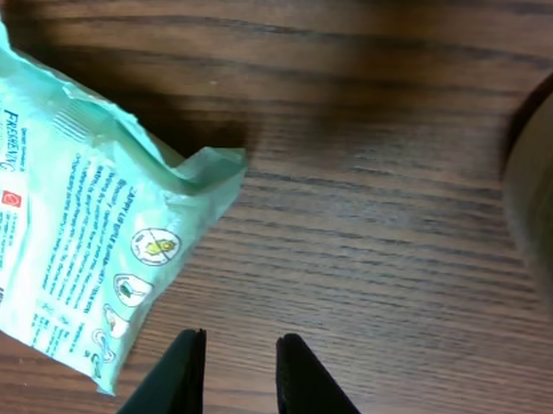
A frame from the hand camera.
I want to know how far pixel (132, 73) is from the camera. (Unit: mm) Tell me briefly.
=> The estimated depth of pixel (132, 73) from the camera is 112 millimetres.
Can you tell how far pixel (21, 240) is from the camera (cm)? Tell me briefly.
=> The distance from the camera to pixel (21, 240) is 12.1 centimetres.
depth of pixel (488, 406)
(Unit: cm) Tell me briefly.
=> Seen from the camera, pixel (488, 406) lies at a depth of 15.3 centimetres.
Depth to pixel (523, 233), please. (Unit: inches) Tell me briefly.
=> In camera coordinates, pixel (523, 233) has a depth of 3.7 inches.
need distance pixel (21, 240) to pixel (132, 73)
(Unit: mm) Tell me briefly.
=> The vector from pixel (21, 240) to pixel (132, 73) has a length of 59 millimetres.
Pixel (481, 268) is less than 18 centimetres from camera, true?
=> yes
